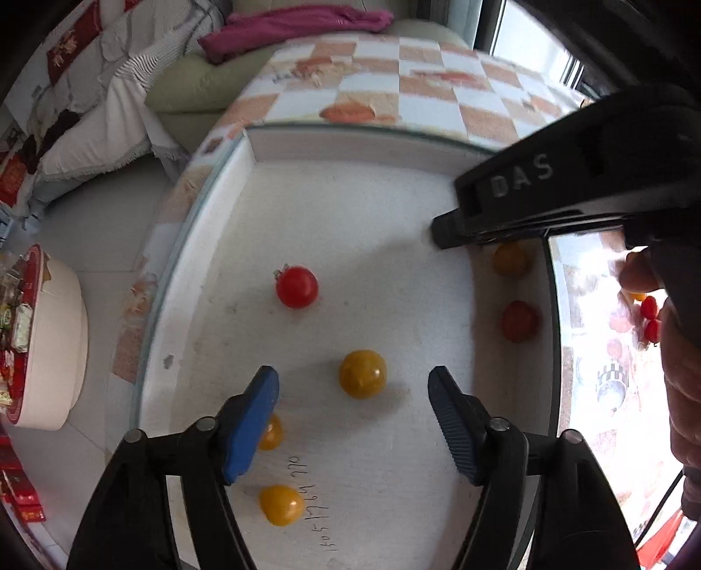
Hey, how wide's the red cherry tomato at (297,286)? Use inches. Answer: 0.9 inches
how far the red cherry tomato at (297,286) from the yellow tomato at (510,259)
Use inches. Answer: 4.8 inches
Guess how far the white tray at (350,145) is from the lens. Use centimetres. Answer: 17.1 centimetres
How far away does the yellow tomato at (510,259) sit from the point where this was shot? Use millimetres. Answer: 140 millimetres
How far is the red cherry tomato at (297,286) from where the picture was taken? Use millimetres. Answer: 130 millimetres
